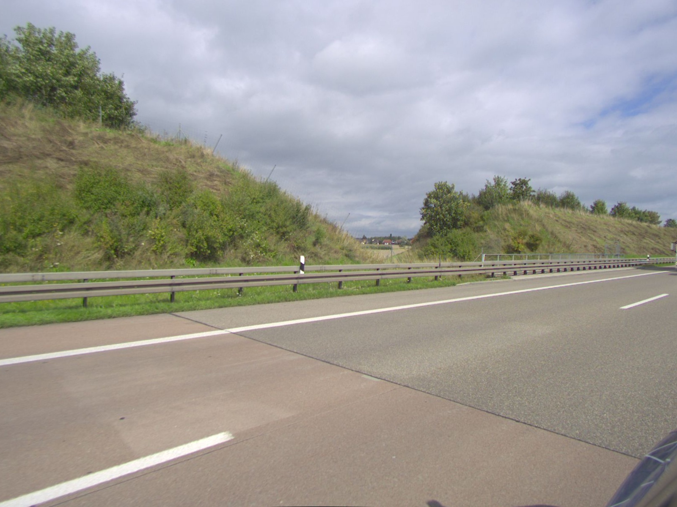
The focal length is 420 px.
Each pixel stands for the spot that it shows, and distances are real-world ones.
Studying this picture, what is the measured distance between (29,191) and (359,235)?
16411mm

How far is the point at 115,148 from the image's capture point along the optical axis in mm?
20042

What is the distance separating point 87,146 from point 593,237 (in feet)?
189

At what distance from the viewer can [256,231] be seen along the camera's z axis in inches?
716

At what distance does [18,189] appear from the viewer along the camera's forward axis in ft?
40.2

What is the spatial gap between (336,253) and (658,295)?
12.7 meters

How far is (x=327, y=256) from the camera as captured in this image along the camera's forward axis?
20.1m

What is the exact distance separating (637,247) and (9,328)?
75.7 metres

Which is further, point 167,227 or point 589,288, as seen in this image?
point 589,288

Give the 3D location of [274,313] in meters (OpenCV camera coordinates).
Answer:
(-1.48, 1.34, 9.74)

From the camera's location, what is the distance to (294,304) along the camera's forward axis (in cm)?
1147

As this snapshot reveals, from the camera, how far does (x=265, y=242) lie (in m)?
17.8

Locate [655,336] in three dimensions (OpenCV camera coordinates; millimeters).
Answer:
(5578, 1406, 7652)

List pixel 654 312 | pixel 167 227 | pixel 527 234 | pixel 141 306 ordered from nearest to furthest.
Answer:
1. pixel 141 306
2. pixel 654 312
3. pixel 167 227
4. pixel 527 234

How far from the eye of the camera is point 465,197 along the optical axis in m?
59.7

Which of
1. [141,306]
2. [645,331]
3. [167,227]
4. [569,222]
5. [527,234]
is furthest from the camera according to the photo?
[569,222]

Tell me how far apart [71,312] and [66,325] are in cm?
78

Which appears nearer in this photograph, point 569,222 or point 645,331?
point 645,331

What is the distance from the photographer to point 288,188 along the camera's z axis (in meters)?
25.1

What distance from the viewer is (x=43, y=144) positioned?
17569 mm

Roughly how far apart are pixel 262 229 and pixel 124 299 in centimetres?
728

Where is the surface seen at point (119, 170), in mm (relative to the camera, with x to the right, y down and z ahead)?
(-8287, -3020, 15577)
